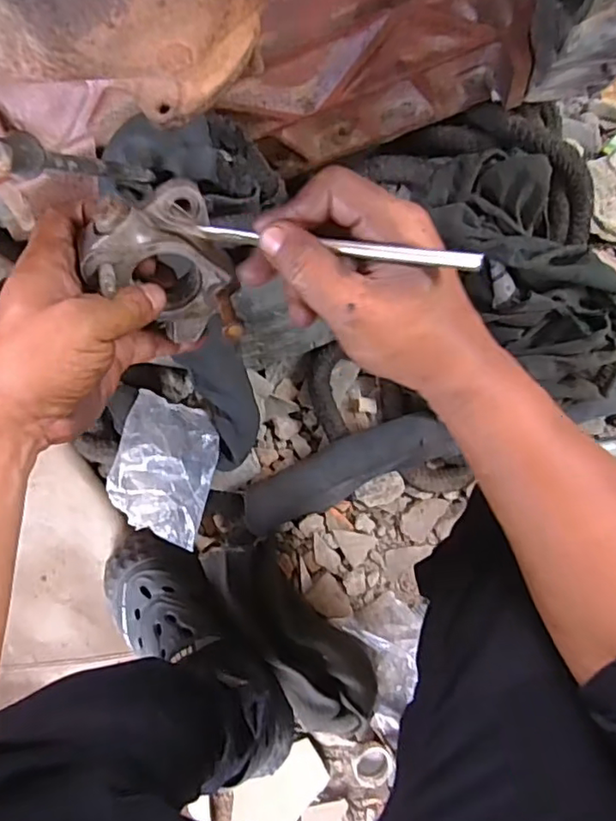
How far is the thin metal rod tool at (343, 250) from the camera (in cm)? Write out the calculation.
Edges: (200, 234), (485, 265)
Physical size parallel to the image plane ≈ 13.7 cm
Size in the image = √((485 − 200)² + (265 − 234)²) = 287 px
Focal length ≈ 590 px
Depth = focal length × physical size ÷ size in the image = 590 × 13.7 ÷ 287 = 28.2 cm
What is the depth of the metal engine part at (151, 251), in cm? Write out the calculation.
Edges: (94, 207), (230, 294)
Physical size parallel to the image plane ≈ 8.7 cm
Size in the image = √((230 − 94)² + (294 − 207)²) = 161 px
Depth = focal length × physical size ÷ size in the image = 590 × 8.7 ÷ 161 = 31.9 cm
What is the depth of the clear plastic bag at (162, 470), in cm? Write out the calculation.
Edges: (179, 403), (138, 530)
Physical size parallel to the image plane ≈ 13.6 cm
Size in the image = √((179 − 138)² + (530 − 403)²) = 133 px
Depth = focal length × physical size ÷ size in the image = 590 × 13.6 ÷ 133 = 60.3 cm
